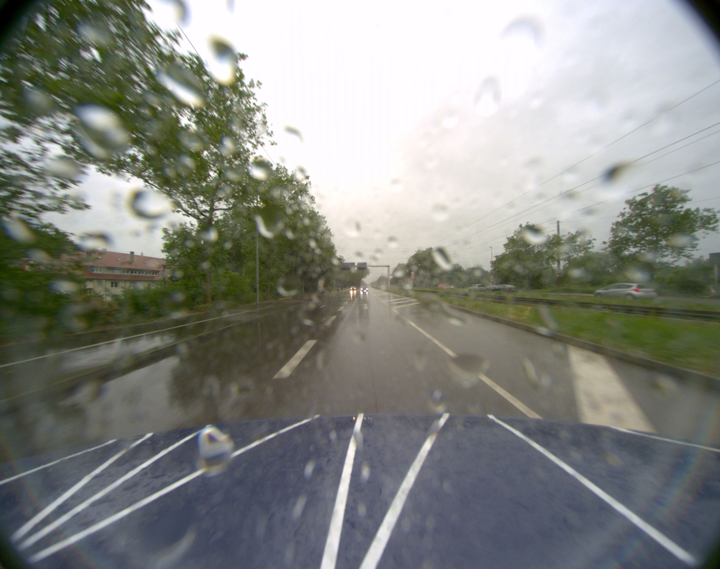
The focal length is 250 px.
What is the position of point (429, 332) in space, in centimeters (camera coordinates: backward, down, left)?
(-834, 150, -223)

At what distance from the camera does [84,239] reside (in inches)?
305

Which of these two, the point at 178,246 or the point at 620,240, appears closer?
the point at 178,246

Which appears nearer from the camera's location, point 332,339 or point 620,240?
point 332,339

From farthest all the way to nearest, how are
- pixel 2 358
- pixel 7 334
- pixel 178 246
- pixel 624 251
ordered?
pixel 624 251 > pixel 178 246 > pixel 7 334 > pixel 2 358

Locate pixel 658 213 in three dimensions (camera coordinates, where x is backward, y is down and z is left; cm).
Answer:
(-2608, -764, -3060)

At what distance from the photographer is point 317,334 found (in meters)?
8.81

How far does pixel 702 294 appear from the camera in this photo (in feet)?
75.7

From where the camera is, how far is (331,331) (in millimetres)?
9353

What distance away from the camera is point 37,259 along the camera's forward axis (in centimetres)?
718

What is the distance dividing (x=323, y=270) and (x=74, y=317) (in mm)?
36207

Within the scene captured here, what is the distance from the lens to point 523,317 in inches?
331

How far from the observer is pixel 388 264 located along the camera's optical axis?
6132 cm

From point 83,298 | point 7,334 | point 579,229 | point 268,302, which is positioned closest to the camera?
point 7,334

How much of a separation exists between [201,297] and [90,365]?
10.9m

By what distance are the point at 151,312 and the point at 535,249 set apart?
58.2 m

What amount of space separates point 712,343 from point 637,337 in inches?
35.8

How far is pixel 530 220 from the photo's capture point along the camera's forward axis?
48.8 meters

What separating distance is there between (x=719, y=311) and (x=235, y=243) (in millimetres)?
42661

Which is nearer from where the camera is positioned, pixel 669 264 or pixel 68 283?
pixel 68 283

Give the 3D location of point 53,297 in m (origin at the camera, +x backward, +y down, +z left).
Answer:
(-7.10, 0.28, 8.65)

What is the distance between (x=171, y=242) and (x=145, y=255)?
232 ft

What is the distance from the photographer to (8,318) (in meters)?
7.17
